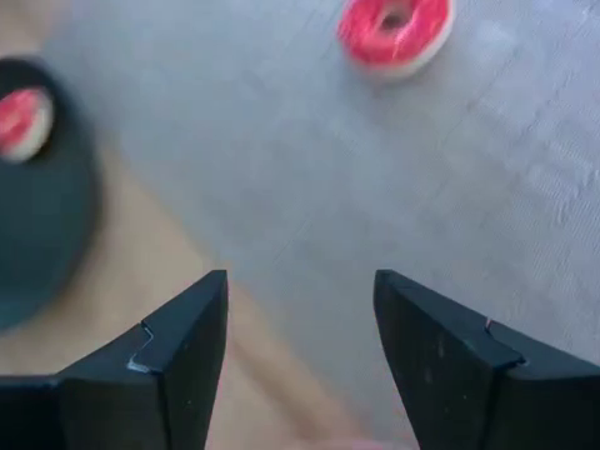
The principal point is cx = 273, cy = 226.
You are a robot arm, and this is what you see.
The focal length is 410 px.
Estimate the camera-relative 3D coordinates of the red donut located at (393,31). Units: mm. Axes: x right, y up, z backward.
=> (55, 88, -185)
